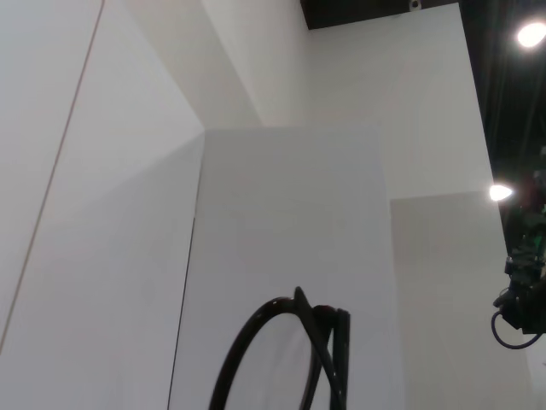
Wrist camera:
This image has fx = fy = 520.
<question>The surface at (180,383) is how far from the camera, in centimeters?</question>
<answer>91.4 cm</answer>
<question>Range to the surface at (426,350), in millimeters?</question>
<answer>1669 mm</answer>
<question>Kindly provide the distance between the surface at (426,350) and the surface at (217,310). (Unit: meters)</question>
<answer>0.960 m</answer>
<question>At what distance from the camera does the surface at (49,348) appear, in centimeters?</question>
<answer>63.0 cm</answer>
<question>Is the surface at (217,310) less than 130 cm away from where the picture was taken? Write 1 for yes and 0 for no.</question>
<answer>1</answer>
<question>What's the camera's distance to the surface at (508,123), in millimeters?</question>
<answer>4407 mm</answer>
